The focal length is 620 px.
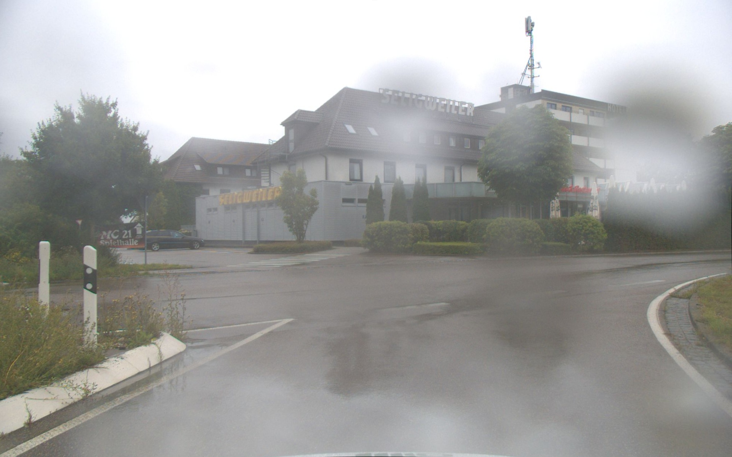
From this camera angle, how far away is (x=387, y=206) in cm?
4073

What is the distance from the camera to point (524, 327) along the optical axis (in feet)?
28.7

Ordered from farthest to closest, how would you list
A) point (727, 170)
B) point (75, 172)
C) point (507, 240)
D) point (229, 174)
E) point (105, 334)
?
point (229, 174)
point (727, 170)
point (507, 240)
point (75, 172)
point (105, 334)

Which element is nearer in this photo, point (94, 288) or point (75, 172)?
point (94, 288)

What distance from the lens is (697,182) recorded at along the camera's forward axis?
36135mm

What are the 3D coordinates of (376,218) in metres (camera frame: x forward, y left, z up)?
(36.32, -0.27, 0.37)

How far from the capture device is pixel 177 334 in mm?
7956

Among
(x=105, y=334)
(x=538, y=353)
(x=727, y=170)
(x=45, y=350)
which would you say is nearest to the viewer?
(x=45, y=350)

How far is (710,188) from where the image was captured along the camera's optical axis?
102ft

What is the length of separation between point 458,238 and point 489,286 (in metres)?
17.4

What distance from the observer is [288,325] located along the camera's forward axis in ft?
29.9

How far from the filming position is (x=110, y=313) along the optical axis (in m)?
7.29

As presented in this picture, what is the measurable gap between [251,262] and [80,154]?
7.54m

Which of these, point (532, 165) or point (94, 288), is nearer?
point (94, 288)

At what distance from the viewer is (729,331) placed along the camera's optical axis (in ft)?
25.4

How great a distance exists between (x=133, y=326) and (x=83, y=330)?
0.75 metres

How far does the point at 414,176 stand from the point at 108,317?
1671 inches

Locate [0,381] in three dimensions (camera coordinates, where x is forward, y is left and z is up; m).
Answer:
(5.09, 3.07, -1.23)

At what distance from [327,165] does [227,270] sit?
76.8 feet

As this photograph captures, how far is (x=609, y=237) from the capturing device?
95.5ft

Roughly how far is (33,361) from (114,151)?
60.8 feet

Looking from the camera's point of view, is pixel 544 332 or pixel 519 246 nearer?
pixel 544 332

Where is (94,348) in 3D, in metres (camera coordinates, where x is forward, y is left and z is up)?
(6.60, 2.98, -1.27)
